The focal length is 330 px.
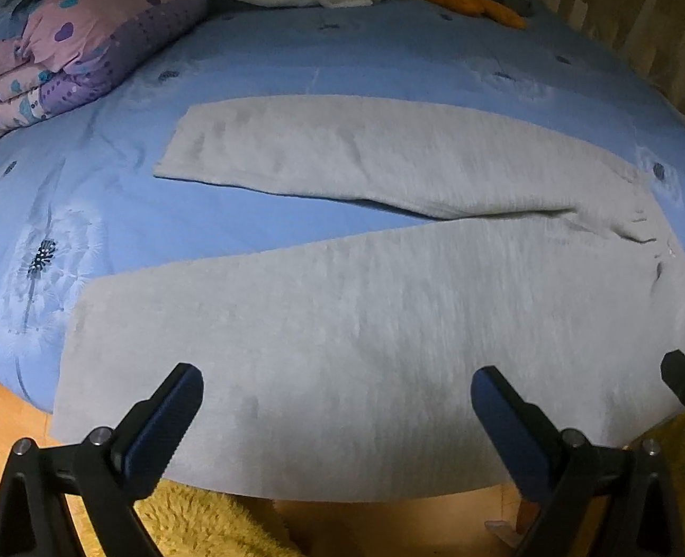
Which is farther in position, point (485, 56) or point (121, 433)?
point (485, 56)

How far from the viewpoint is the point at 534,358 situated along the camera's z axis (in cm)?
18.5

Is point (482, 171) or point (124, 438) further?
point (482, 171)

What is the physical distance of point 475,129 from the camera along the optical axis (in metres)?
0.32

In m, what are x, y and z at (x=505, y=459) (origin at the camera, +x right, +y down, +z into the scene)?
(0.048, 0.054, 0.076)

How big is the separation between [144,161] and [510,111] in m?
0.46

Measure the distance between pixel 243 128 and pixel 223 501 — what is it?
350 mm

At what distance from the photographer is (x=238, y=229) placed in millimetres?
251

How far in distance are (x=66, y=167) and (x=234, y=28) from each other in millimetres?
516

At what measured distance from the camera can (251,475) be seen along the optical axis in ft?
0.50

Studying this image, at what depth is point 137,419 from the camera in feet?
0.23

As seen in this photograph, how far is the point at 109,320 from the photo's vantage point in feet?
0.63

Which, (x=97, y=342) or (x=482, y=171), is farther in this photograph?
(x=482, y=171)

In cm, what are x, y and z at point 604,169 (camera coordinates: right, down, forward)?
(34.4, -14.0, 30.4)

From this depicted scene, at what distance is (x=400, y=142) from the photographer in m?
0.31

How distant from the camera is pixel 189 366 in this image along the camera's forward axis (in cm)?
10.2

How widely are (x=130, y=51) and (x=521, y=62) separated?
0.78 meters

